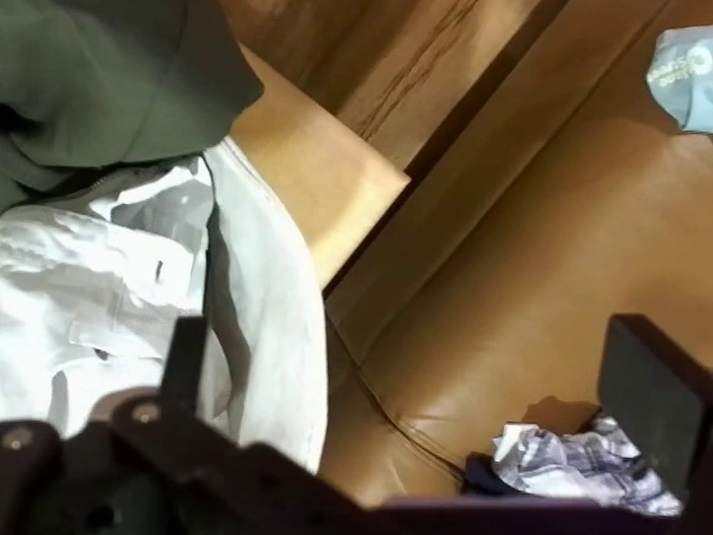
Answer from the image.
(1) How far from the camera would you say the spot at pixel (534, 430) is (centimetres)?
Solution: 78.1 centimetres.
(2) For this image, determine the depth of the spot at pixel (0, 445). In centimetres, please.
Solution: 9.9 centimetres.
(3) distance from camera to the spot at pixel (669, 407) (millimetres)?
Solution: 141 millimetres.
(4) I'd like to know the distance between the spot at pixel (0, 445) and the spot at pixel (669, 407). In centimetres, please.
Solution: 11.7 centimetres.
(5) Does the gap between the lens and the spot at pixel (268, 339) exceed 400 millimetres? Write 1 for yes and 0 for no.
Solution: 0
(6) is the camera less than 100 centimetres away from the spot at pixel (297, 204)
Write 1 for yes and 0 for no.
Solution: 1
